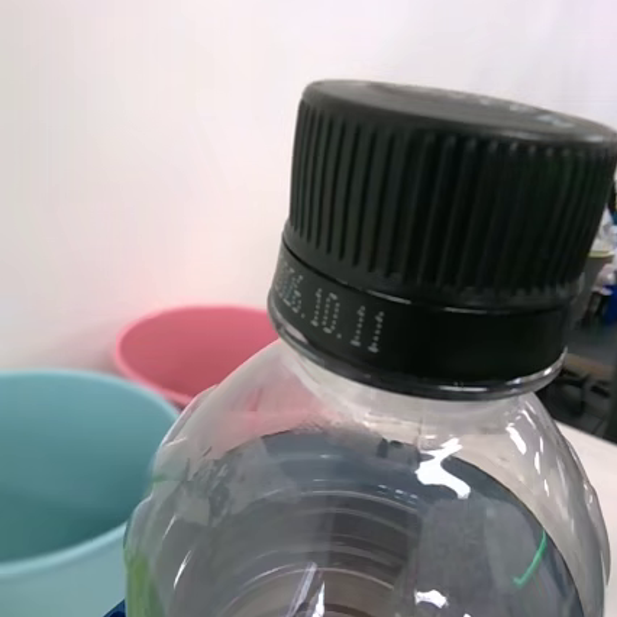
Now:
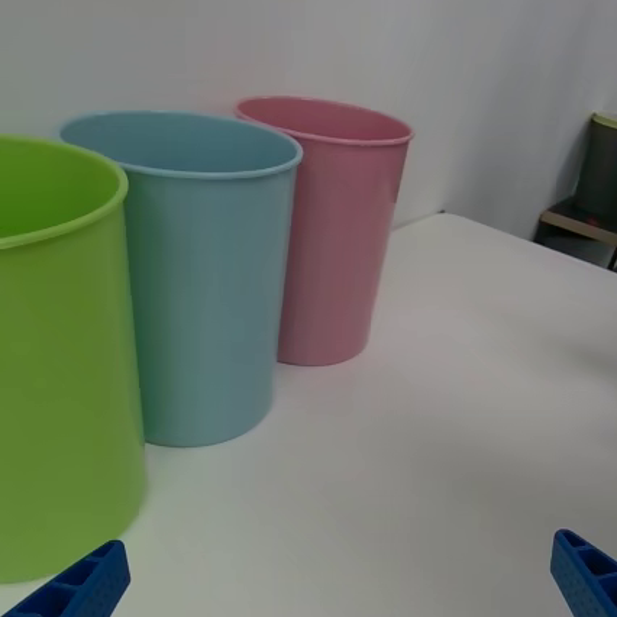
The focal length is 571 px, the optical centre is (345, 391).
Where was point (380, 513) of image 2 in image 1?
out of view
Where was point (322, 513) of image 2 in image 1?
out of view
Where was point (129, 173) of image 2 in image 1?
out of view
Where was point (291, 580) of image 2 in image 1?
out of view
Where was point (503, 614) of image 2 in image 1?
out of view
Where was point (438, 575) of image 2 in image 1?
out of view
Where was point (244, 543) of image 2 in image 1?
out of view
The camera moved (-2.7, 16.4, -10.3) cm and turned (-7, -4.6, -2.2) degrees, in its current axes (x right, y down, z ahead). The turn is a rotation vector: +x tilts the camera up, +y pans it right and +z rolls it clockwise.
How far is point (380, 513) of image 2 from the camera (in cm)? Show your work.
In image 1: out of view, so can't triangulate
Estimated depth ≈ 43.6 cm
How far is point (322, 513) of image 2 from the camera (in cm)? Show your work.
In image 1: out of view, so can't triangulate
Estimated depth ≈ 42.8 cm
